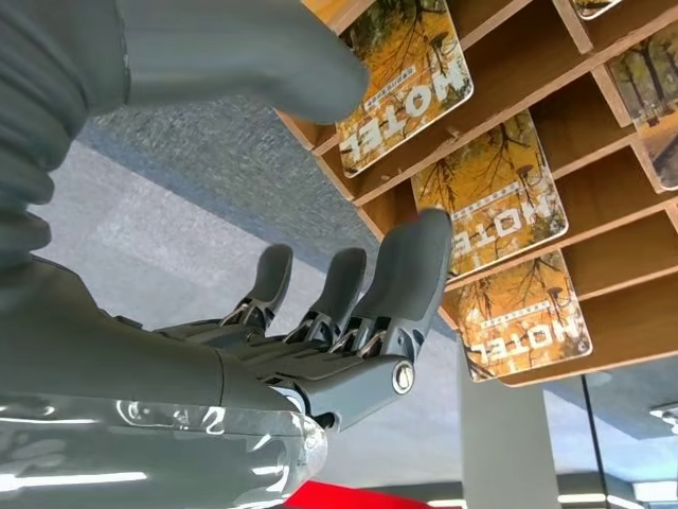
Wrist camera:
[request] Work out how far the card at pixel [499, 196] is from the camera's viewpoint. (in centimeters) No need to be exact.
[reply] 17
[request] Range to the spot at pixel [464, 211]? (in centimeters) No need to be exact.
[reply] 18
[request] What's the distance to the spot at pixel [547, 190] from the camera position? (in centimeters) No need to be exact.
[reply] 15
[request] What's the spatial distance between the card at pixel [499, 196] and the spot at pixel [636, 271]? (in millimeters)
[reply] 58
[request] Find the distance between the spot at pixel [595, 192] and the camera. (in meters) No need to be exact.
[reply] 0.16
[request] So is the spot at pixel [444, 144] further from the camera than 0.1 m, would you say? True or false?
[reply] True
